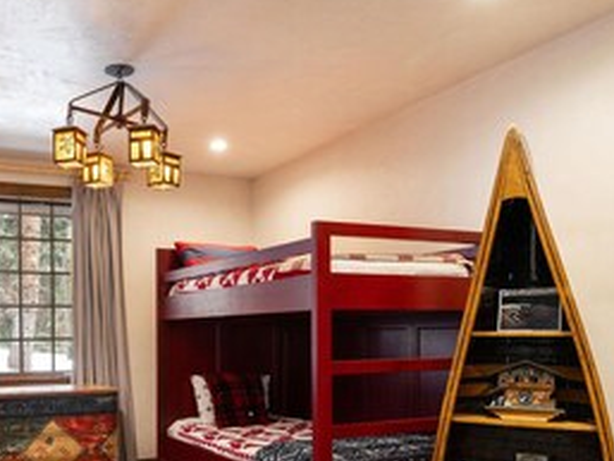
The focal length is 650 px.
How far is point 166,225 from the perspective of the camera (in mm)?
5149

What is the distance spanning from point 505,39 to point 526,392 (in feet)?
5.24

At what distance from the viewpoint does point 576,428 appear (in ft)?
9.03

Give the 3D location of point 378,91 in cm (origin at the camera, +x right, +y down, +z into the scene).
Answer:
(34, -73, 392)

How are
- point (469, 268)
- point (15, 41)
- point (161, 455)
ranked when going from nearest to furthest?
point (15, 41) → point (469, 268) → point (161, 455)

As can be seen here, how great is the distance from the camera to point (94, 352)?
4.50m

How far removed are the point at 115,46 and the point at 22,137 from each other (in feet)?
4.96

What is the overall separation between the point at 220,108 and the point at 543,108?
1673 mm

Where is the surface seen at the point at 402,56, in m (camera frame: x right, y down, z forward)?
(0.41, -0.80, 3.47)

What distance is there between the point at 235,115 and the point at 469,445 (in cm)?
232

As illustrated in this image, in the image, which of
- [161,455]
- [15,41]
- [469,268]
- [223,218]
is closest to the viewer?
[15,41]

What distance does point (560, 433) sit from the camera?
9.55 feet

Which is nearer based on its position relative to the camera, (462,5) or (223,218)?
(462,5)

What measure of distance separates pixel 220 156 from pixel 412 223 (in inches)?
64.6

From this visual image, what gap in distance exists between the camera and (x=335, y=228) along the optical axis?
2.97 meters

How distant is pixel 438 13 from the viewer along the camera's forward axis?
10.0 ft

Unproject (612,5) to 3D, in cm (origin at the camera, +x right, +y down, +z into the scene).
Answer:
(118, -87, 316)

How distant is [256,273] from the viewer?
11.2ft

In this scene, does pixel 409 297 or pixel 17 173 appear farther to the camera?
pixel 17 173

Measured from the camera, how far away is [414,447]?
10.6 feet

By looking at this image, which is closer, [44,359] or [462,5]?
[462,5]

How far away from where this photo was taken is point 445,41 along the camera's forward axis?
3350 mm

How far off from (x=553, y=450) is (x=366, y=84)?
2059 millimetres
